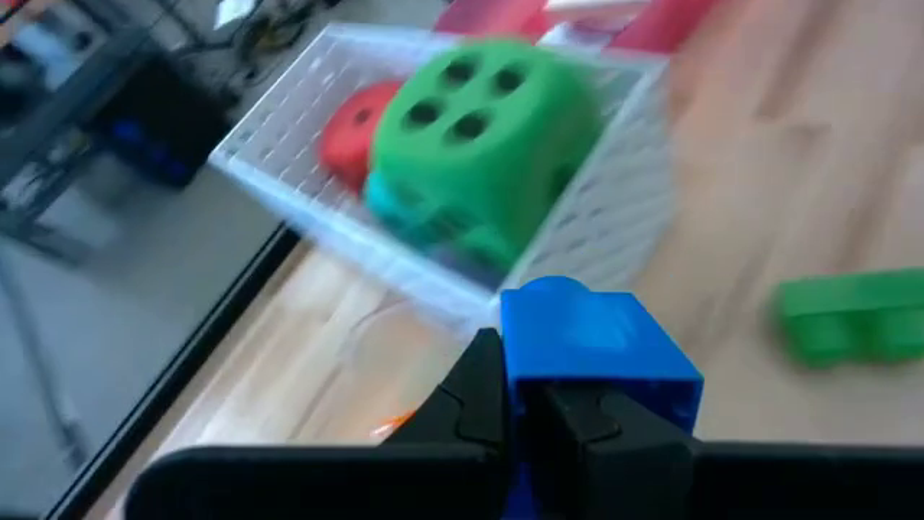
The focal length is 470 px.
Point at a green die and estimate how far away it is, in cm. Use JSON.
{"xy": [493, 124], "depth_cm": 17.7}
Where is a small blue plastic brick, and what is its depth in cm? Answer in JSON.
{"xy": [585, 334], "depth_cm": 8.9}
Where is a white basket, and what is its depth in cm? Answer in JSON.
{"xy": [595, 240], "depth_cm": 23.3}
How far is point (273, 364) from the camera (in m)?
0.390
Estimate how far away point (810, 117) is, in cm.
31.0
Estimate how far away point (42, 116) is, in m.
2.001
